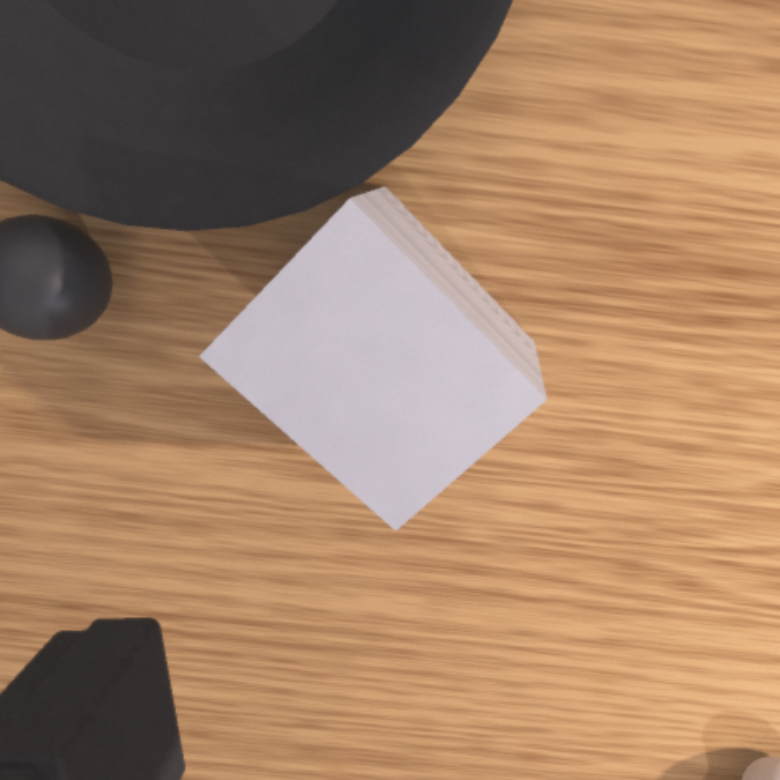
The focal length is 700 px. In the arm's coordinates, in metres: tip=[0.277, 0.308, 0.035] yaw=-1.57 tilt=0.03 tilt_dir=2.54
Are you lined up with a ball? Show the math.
Ball: pixel (39, 277)
Where the gripper would land: (489, 395)
Gap right in the picture ≈ -0.110 m
Gap up in the picture ≈ 0.043 m
Picture right, in the arm's axes = (cos(yaw), sin(yaw)) = (cos(-1.57), sin(-1.57)) = (0.001, -1.000)
Picture up, in the arm's axes = (-sin(yaw), cos(yaw)) = (1.000, 0.001)
Move = gap right × picture right + gap up × picture up = -0.110 × (0.001, -1.000) + 0.043 × (1.000, 0.001) = (0.043, 0.110) m
Goal = tip + move = (0.277, 0.308) + (0.043, 0.110) = (0.320, 0.418) m
Distance to move = √(0.043² + 0.110²) = 0.118 m
Lined up (within 0.02 m)? 0.118 ≥ 0.02, so no
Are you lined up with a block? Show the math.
Block: pixel (382, 358)
Where the gripper would land: (489, 395)
Gap right in the picture ≈ -0.023 m
Gap up in the picture ≈ 0.027 m
Picture right, in the arm's axes = (cos(yaw), sin(yaw)) = (cos(-1.57), sin(-1.57)) = (0.001, -1.000)
Picture up, in the arm's axes = (-sin(yaw), cos(yaw)) = (1.000, 0.001)
Move = gap right × picture right + gap up × picture up = -0.023 × (0.001, -1.000) + 0.027 × (1.000, 0.001) = (0.027, 0.023) m
Goal = tip + move = (0.277, 0.308) + (0.027, 0.023) = (0.304, 0.331) m
Distance to move = √(0.027² + 0.023²) = 0.035 m
Lined up (within 0.02 m)? 0.035 ≥ 0.02, so no
